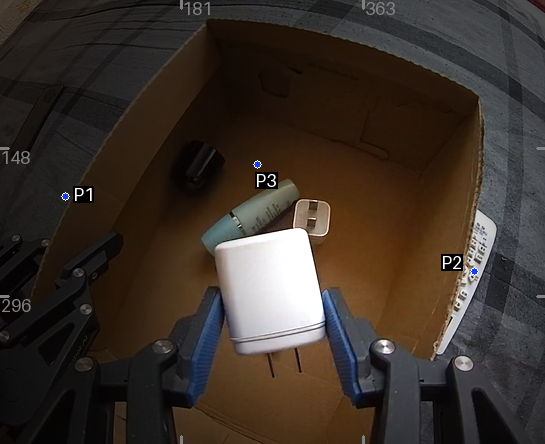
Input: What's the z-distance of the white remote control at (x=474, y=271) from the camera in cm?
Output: roughly 18.8 cm
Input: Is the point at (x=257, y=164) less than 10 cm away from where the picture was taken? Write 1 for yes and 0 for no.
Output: 0
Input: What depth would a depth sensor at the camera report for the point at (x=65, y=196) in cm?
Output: roughly 26.9 cm
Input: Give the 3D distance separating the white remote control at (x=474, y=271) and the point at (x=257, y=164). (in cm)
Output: roughly 22.1 cm
